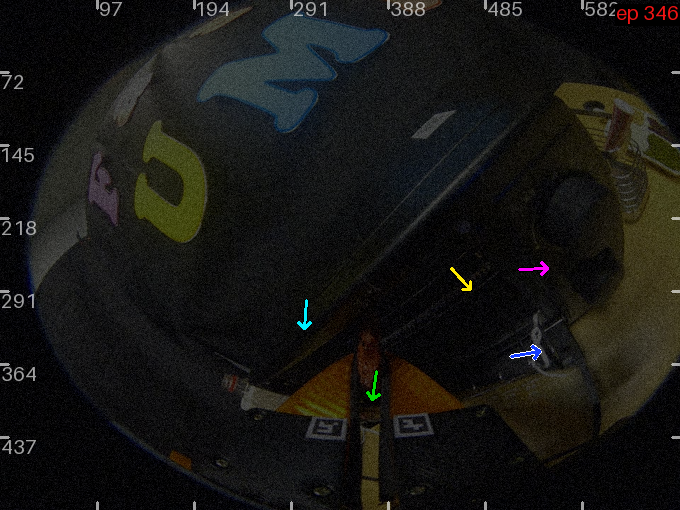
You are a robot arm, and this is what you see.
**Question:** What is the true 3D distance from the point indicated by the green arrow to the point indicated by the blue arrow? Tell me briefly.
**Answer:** 4.4 inches or so.

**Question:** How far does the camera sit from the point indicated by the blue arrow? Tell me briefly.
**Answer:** 3.5 inches, roughly.

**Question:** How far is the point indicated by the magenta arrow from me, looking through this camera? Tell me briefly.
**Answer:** Close to 2.8 inches.

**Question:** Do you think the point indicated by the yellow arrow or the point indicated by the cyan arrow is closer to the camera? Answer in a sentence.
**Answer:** That's the point indicated by the cyan arrow.

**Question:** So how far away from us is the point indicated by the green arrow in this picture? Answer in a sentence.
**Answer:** It's about 3.6 inches away.

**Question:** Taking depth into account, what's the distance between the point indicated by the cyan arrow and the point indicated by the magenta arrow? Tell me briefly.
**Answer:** Somewhere around 5.0 inches.

